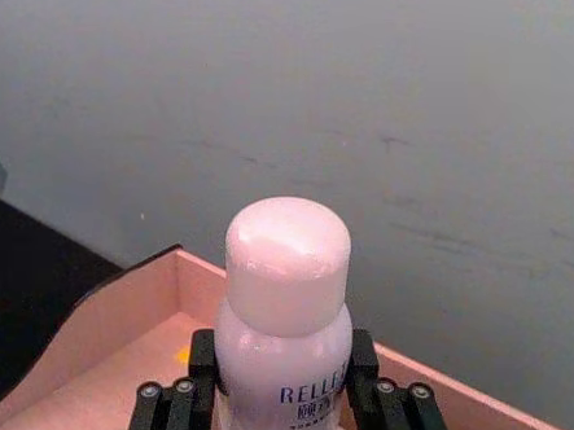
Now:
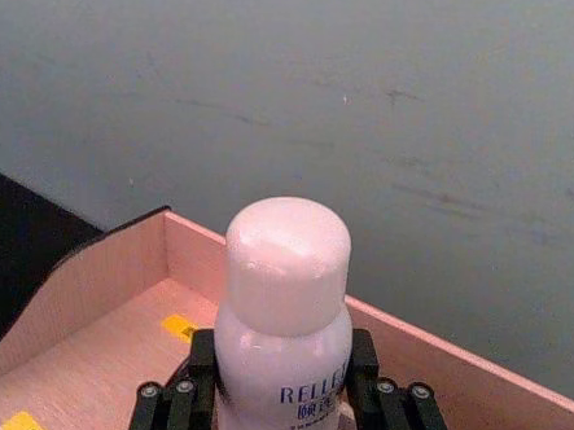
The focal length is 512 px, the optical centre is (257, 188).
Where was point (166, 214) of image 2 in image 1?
[178, 252]
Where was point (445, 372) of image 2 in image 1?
[439, 401]
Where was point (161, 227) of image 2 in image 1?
[173, 264]
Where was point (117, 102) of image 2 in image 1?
[129, 144]
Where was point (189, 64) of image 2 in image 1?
[198, 109]
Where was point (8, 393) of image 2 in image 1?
[33, 424]
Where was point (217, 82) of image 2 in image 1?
[224, 126]
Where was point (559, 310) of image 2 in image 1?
[548, 340]
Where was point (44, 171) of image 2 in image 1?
[59, 207]
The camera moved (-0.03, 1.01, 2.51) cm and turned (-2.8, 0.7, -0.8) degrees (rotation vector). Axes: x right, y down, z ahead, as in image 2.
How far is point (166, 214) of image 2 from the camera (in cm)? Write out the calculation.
Same point in image 1: (178, 252)
Lens distortion: small
Without the rotation = (178, 252) rotated by (2.8, -0.7, 0.8) degrees = (171, 226)
Disparity in y = 226 - 214 = 12 px
Pixels from centre = 226 - 188 = 38 px
Depth = (focal length · move down - pixels from centre · move ahead) / disparity = (512 · 1.01 - 38 · 2.51) / 12 = (517.12 - 95.38) / 12 = 421.74 / 12 = 35.1 cm
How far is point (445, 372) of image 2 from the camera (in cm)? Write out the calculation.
Same point in image 1: (439, 401)
Lens distortion: small
Without the rotation = (439, 401) rotated by (2.8, -0.7, 0.8) degrees = (426, 374)
Disparity in x = 426 - 445 = -19 px
Pixels from centre = 426 - 257 = 169 px
Depth = (focal length · move right - pixels from centre · move ahead) / disparity = (512 · (-0.03) - 169 · 2.51) / (-19) = (-15.36 - 424.19) / (-19) = -439.55 / (-19) = 23.1 cm
